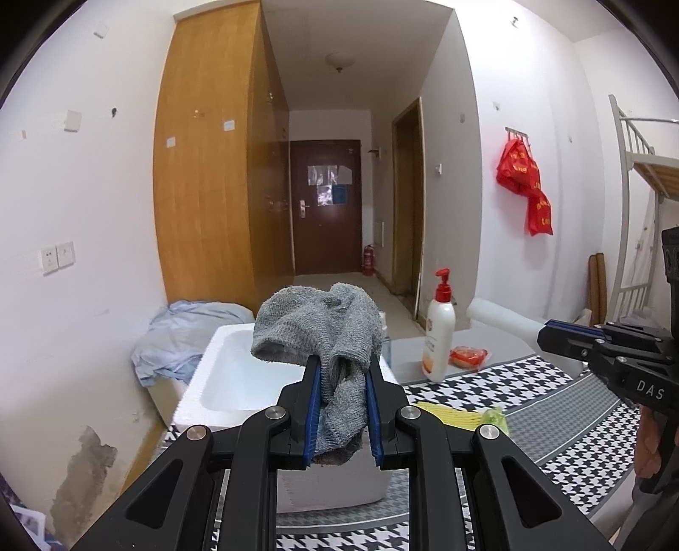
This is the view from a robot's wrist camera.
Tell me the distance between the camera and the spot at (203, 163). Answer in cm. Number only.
112
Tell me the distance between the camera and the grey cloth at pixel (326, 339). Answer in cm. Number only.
12
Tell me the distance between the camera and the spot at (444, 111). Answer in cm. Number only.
142
